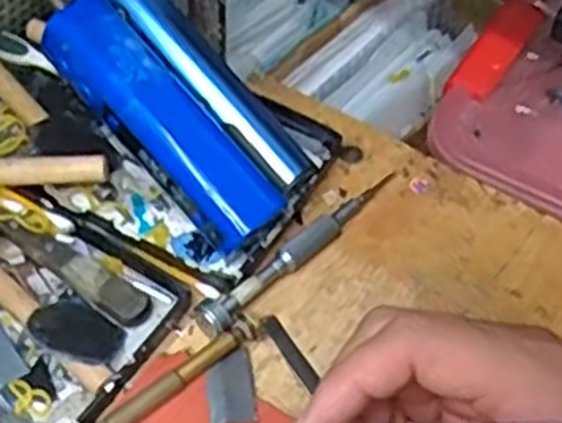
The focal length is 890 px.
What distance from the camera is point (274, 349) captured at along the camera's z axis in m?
0.379

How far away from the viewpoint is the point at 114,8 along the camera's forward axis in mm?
409

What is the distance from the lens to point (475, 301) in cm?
40.0

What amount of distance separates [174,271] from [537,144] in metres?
0.231

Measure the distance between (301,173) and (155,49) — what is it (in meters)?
0.086

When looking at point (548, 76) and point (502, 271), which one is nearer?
point (502, 271)

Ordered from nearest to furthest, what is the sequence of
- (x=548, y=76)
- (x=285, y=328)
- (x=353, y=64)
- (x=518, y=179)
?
(x=285, y=328) → (x=518, y=179) → (x=548, y=76) → (x=353, y=64)

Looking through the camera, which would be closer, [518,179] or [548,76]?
[518,179]

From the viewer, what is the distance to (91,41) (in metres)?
0.391

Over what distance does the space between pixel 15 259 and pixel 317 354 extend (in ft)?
0.460

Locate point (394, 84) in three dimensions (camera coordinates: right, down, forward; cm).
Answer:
(7.7, -8.5, 60.1)

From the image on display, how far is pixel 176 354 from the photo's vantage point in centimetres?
37.6

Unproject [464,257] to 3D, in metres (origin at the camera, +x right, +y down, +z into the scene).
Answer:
(0.086, 0.021, 0.414)

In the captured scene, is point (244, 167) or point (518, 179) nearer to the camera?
point (244, 167)

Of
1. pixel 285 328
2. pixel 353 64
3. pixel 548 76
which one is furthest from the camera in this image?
pixel 353 64

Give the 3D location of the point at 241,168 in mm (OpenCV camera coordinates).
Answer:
(-17, -19, 391)

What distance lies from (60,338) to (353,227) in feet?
0.474

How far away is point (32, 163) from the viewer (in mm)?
398

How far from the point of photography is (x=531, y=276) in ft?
1.338

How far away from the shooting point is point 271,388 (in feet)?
1.211

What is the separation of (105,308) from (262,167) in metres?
0.092

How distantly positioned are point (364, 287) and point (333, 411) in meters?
0.142

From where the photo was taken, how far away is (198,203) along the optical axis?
38.4 centimetres
